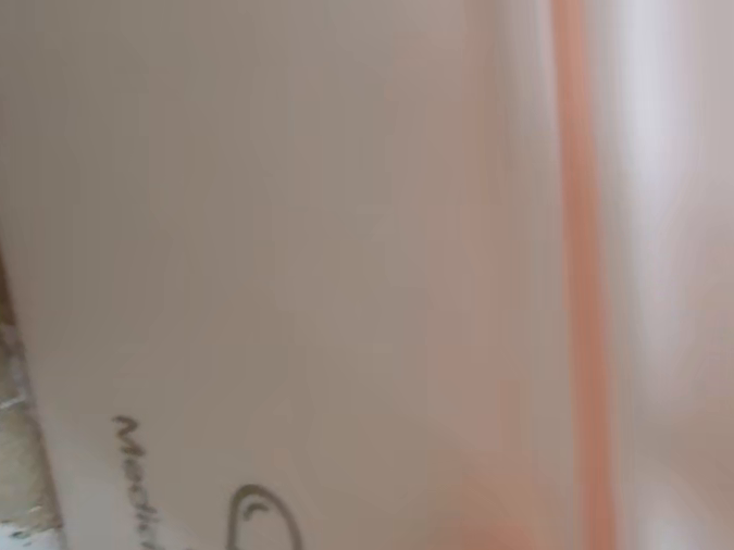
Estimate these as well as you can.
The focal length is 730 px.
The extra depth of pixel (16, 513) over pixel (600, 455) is 0.10 metres.
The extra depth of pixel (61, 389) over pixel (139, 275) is 0.03 metres.
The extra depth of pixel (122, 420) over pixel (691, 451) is 0.07 metres.
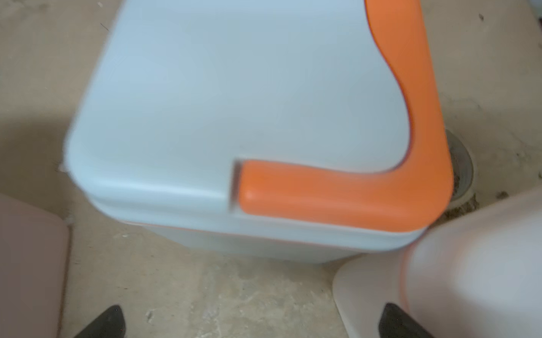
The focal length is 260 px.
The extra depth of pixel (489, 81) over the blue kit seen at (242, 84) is 0.22 metres.
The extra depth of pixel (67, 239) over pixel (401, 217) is 0.13 metres.
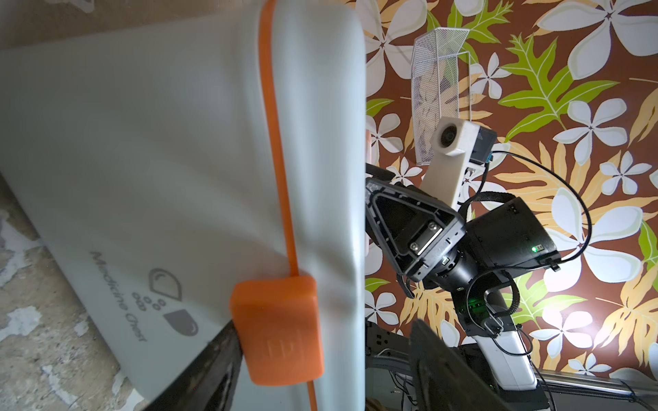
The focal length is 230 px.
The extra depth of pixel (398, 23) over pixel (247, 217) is 0.54 metres.
